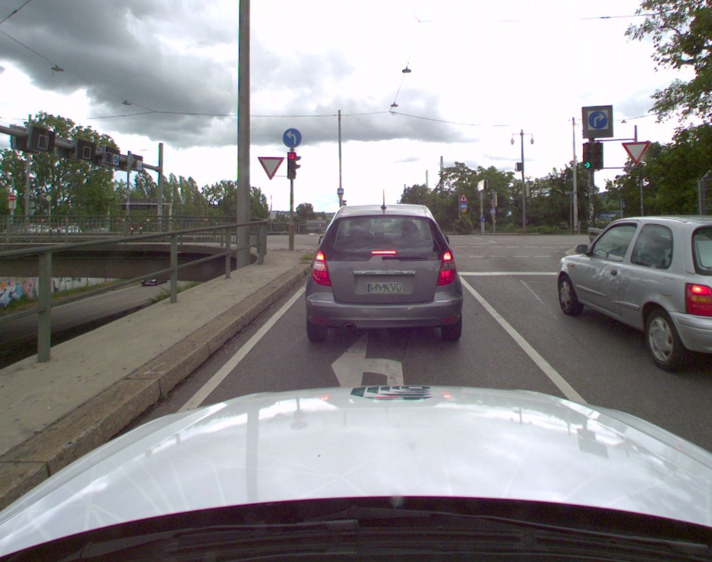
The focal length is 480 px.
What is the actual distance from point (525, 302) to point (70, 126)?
90.2 m

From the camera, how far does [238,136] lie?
11549 mm

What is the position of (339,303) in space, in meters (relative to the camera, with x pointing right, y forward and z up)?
(-0.16, 5.13, -0.21)

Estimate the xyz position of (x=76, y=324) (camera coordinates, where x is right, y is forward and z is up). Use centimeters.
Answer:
(-2079, 3863, -296)

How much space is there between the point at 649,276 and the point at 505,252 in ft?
40.6

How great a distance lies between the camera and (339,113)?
4516 cm

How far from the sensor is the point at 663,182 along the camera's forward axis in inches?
641

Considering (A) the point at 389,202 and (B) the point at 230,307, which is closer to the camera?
(A) the point at 389,202

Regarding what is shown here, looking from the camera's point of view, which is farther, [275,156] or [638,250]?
[275,156]

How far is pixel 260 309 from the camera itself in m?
7.05

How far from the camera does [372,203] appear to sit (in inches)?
246

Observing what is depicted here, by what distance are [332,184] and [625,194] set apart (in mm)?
27624

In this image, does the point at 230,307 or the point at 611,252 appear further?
the point at 230,307

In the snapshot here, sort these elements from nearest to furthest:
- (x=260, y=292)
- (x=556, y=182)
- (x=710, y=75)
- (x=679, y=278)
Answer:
(x=679, y=278)
(x=260, y=292)
(x=710, y=75)
(x=556, y=182)

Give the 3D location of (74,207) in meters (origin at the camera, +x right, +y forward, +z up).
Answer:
(-42.42, 75.38, 11.36)

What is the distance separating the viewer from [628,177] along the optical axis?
45320 millimetres

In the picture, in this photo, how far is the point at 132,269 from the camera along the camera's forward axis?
19.0 m

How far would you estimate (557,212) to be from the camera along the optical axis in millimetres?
48231

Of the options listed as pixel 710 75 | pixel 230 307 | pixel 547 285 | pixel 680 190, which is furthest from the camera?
pixel 710 75

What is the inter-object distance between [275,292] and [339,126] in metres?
40.0

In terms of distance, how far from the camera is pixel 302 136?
15.2 metres

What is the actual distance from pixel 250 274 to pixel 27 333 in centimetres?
3306

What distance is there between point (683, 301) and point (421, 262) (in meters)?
2.41
